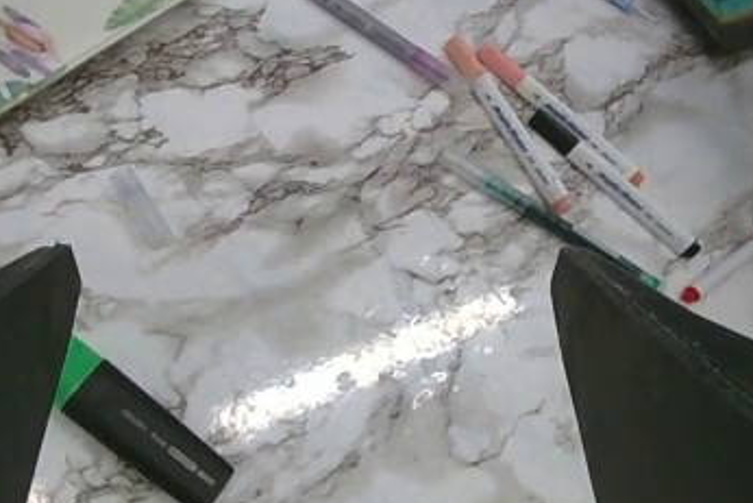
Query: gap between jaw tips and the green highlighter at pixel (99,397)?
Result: 9.3 inches.
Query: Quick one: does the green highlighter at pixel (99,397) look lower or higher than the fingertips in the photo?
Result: Lower.
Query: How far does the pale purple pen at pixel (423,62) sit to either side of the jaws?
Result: 2.0 inches right.
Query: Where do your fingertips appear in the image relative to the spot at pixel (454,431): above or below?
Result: Above.
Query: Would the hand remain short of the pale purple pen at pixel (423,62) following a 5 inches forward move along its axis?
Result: Yes.
